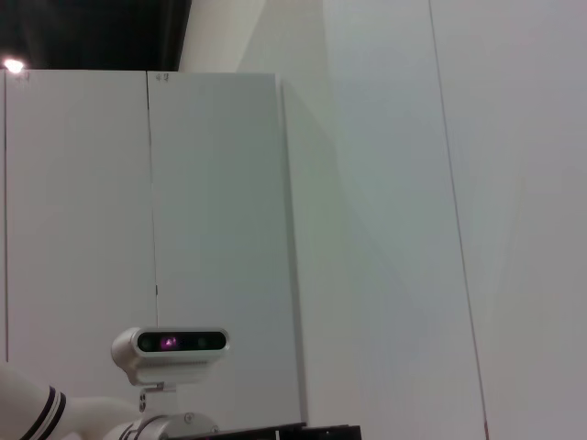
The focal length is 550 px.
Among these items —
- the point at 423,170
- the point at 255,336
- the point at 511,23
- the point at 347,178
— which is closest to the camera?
the point at 511,23

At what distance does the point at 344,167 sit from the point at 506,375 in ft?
1.67

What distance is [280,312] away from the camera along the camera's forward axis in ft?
4.48

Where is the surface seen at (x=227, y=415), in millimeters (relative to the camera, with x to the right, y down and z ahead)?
(-172, 460, 1325)

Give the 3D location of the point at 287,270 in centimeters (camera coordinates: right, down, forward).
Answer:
(-3.0, 12.1, 137.6)

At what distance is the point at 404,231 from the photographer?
851 mm

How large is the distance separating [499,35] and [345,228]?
511 mm

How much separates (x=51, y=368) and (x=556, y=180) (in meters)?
1.15

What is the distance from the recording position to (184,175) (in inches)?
53.09

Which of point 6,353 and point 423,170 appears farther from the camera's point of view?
point 6,353

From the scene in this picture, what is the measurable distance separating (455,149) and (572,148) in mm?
188

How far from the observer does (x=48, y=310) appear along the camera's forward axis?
1279mm

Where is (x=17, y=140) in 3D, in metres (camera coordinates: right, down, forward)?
(-0.649, -0.188, 1.291)

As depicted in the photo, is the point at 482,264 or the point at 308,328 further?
the point at 308,328

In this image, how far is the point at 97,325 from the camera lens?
1.29 m

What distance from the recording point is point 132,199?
1.32m

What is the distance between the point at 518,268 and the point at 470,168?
0.14 m

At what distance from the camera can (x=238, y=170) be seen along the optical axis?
1375 millimetres

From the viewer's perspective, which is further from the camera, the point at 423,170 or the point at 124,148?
the point at 124,148

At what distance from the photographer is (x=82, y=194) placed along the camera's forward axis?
130.2 centimetres

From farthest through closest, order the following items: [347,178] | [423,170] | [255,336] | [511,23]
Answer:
[255,336]
[347,178]
[423,170]
[511,23]

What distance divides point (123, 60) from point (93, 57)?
23.8cm

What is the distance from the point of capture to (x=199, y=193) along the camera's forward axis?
1.35 meters
